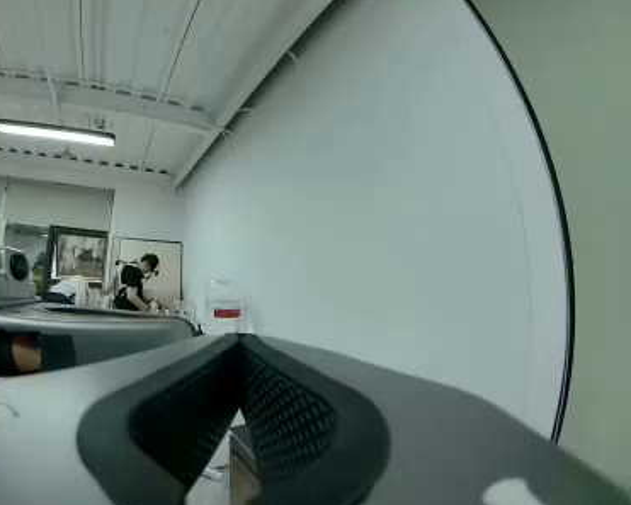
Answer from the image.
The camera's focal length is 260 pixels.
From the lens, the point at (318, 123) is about 1.31 m away.
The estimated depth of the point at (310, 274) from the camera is 1.35 m.
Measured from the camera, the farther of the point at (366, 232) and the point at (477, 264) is the point at (366, 232).
